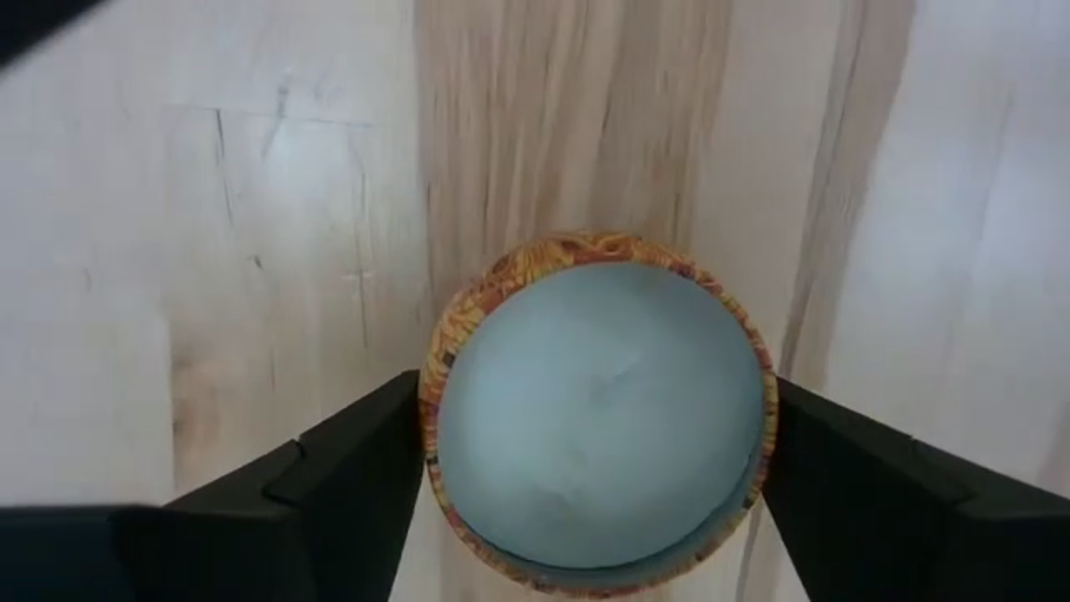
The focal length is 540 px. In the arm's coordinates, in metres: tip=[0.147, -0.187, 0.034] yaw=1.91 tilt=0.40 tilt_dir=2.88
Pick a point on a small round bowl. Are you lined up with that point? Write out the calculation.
Small round bowl: pixel (597, 415)
Spot straight below the gripper: (589, 403)
Error right in the picture ≈ -0.005 m
Error up in the picture ≈ 0.002 m
Picture right, in the arm's axes = (cos(yaw), sin(yaw)) = (cos(1.91), sin(1.91)) = (-0.333, 0.943)
Picture up, in the arm's axes = (-sin(yaw), cos(yaw)) = (-0.943, -0.333)
Move = error right × picture right + error up × picture up = -0.005 × (-0.333, 0.943) + 0.002 × (-0.943, -0.333) = (0.000, -0.005) m
Goal = tip + move = (0.147, -0.187) + (0.000, -0.005) = (0.147, -0.192) m
Length of the move = √(0.000² + (-0.005)²) = 0.005 m
Lined up (within 0.02 m)? 0.005 < 0.02, so yes
